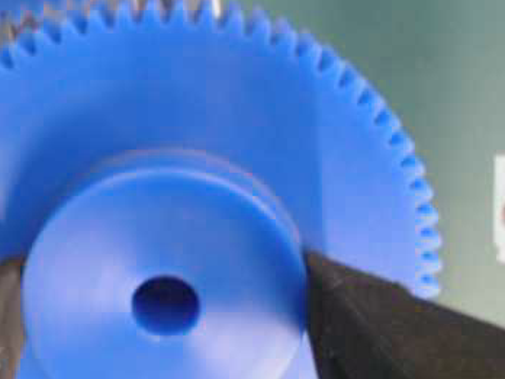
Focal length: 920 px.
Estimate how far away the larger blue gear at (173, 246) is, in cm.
15.9
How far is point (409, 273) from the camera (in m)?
0.169
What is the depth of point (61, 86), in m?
0.157
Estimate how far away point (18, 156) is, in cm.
16.1
